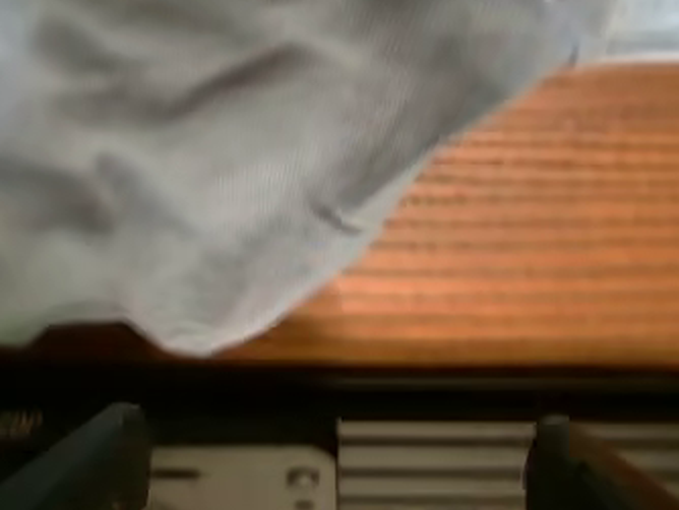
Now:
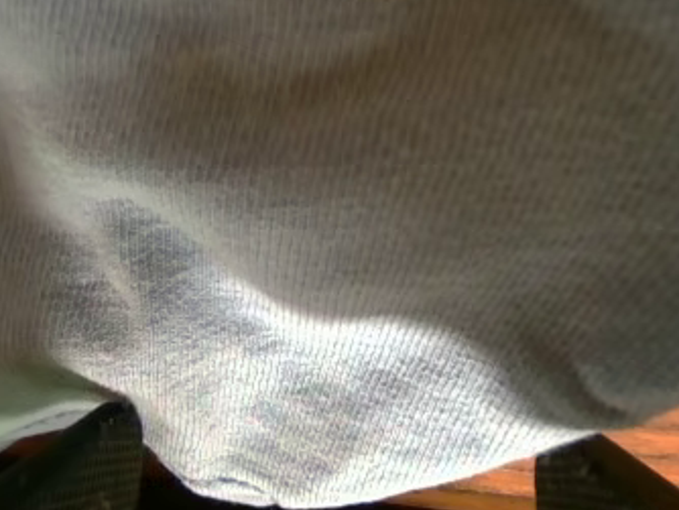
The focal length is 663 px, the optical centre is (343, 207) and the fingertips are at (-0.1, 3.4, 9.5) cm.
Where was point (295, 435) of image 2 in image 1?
[213, 288]
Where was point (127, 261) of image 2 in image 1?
[111, 186]
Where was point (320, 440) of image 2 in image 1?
[226, 287]
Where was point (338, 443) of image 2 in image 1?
[236, 287]
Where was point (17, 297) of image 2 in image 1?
[46, 217]
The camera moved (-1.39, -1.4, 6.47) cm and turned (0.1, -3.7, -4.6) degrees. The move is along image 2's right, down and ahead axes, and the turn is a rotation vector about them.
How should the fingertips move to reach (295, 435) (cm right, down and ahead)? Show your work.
In image 1: (213, 288)
Lens distortion: small
Corrected for the turn = (213, 288) rotated by (-0.1, 3.7, 4.6) degrees = (251, 279)
Parallax in y = 279 − 435 = -156 px
Pixels from centre = 279 − 207 = 72 px
Depth = (focal length × move down − pixels from centre × move ahead) ÷ parallax = (663 × (-1.4) − 72 × 6.47) ÷ (-156) = (-928.2 − 465.84) ÷ (-156) = -1394.04 ÷ (-156) = 8.9 cm
Right of the camera = (x − centre x) × depth ÷ focal length = (295 − 343) × 8.9 ÷ 663 = -0.6 cm
Down from the camera = (y − centre y) × depth ÷ focal length = (435 − 207) × 8.9 ÷ 663 = 3.1 cm
Offset = (right, down, depth) − fingertips = (-0.6, 3.1, 8.9) − (-0.1, 3.4, 9.5) = (-0.5, -0.3, -0.6) cm
Would the fingertips close on that exact spot? yes
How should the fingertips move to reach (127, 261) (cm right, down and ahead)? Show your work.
In image 1: (111, 186)
Lens distortion: small
Corrected for the turn = (111, 186) rotated by (-0.1, 3.7, 4.6) degrees = (160, 171)
Parallax in y = 171 − 261 = -90 px
Pixels from centre = 171 − 207 = -36 px
Depth = (focal length × move down − pixels from centre × move ahead) ÷ parallax = (663 × (-1.4) − (-36) × 6.47) ÷ (-90) = (-928.2 − (-232.92)) ÷ (-90) = -695.28 ÷ (-90) = 7.7 cm
Right of the camera = (x − centre x) × depth ÷ focal length = (127 − 343) × 7.7 ÷ 663 = -2.5 cm
Down from the camera = (y − centre y) × depth ÷ focal length = (261 − 207) × 7.7 ÷ 663 = 0.6 cm
Offset = (right, down, depth) − fingertips = (-2.5, 0.6, 7.7) − (-0.1, 3.4, 9.5) = (-2.4, -2.8, -1.8) cm
Would the fingertips close on that exact spot? no
